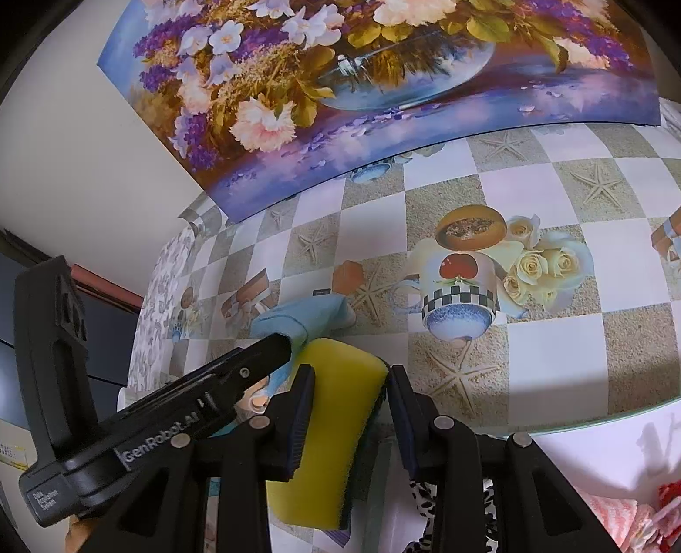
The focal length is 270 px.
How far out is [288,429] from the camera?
73mm

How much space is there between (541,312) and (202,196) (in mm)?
497

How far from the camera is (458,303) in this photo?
0.16 meters

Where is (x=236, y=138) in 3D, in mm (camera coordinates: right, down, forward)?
(-123, -166, 269)

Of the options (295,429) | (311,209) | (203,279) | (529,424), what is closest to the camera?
(295,429)

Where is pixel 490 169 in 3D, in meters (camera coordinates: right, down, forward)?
(0.121, -0.091, 0.182)

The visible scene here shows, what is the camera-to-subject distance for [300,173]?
0.965ft

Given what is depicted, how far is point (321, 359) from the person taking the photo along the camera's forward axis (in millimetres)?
114

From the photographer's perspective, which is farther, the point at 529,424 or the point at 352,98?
the point at 352,98

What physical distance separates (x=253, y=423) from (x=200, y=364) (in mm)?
291

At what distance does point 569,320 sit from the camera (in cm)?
11.3

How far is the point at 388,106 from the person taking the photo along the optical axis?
20.9 cm

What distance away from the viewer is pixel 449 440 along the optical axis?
62 mm

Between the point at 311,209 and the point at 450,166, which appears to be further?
the point at 311,209

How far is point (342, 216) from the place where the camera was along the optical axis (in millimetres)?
255

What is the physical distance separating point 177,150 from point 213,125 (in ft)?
0.27

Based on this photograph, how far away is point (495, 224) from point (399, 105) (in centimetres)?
13.9

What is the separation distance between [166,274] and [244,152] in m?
0.42

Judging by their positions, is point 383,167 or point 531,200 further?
point 383,167

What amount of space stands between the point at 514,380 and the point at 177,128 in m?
0.43

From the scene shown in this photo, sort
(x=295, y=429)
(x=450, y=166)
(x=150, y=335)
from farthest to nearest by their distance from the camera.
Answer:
(x=150, y=335) → (x=450, y=166) → (x=295, y=429)

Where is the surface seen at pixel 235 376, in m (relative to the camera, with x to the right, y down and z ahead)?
(-0.048, 0.045, 0.109)

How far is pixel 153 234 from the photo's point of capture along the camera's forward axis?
25.24 inches
